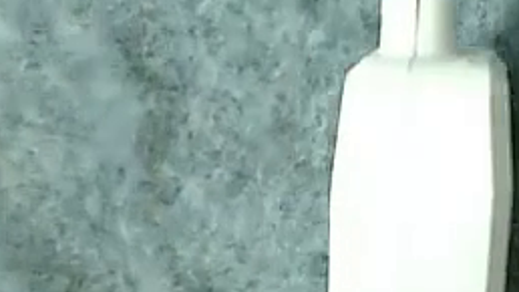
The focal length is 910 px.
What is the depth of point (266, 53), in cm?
13.9
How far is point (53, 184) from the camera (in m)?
0.150
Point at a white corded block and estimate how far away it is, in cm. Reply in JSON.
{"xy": [419, 226], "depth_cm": 11.5}
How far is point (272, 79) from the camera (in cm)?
14.0
